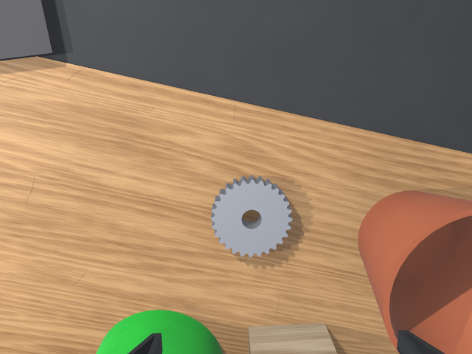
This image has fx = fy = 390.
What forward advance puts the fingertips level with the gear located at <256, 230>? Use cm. Looks like 12.4 cm.
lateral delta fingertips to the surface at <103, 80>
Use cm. Should be 9.2 cm to the left.
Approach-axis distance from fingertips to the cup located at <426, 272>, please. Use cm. 13.6 cm or so.
